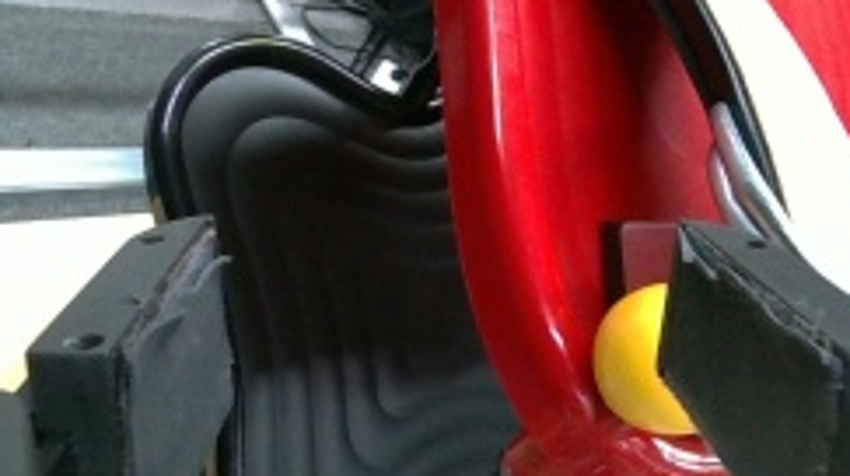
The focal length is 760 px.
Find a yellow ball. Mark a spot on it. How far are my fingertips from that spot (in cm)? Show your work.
Where the fingertips would meet: pixel (467, 327), depth ≈ 11.2 cm
Yellow ball: pixel (638, 397), depth ≈ 15.4 cm
Forward = object depth − fingertip depth = 15.4 − 11.2 = 4.2 cm
Right of the fingertips ≈ 3.9 cm
Down from the fingertips ≈ 1.7 cm
Distance = √(forward² + right² + down²) = √(4.2² + 3.9² + 1.7²) = 6.0 cm
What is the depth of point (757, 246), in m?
0.10
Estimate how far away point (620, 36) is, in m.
0.21
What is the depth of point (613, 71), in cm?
20.9
